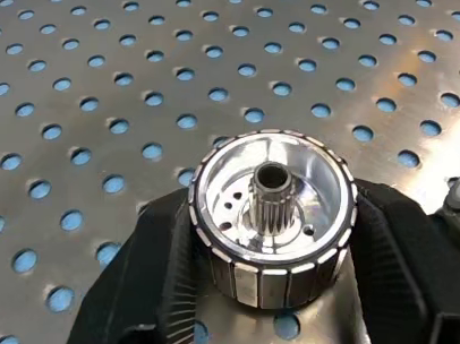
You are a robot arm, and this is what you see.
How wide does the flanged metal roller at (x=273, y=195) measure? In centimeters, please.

Just about 3.7 cm.

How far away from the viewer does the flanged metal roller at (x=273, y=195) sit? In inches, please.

The flanged metal roller at (x=273, y=195) sits about 3.7 in away.

